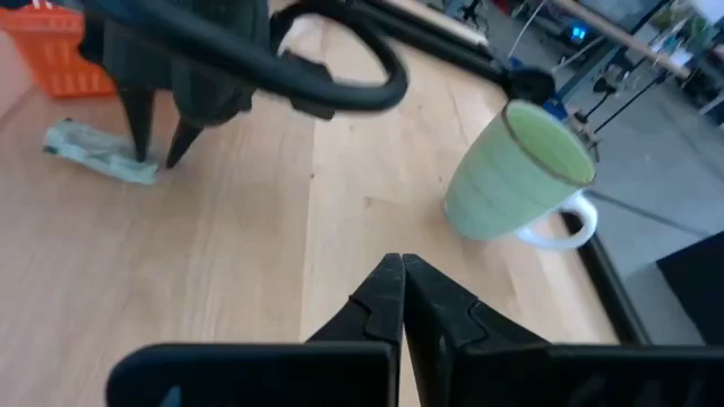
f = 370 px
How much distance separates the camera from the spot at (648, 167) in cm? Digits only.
311.0

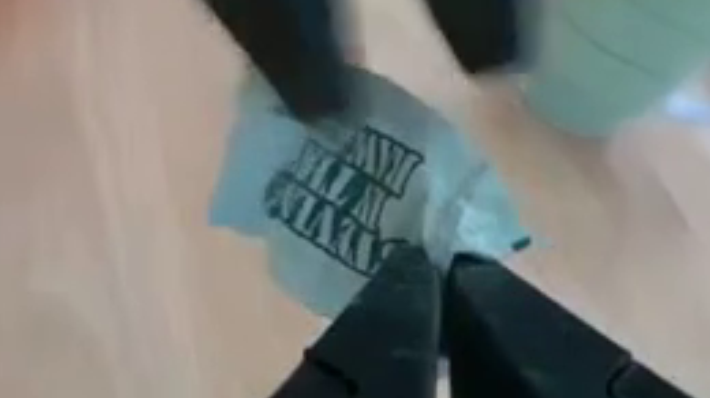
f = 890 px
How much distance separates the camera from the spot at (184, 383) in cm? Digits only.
24.9

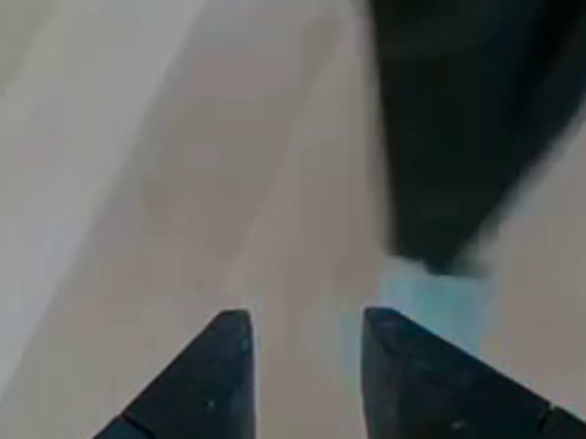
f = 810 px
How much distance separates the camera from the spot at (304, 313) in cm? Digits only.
26.0

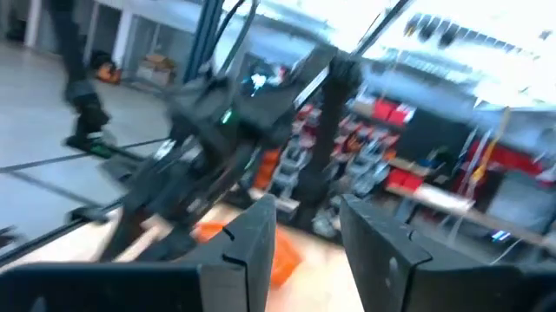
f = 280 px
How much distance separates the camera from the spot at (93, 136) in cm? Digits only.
71.8

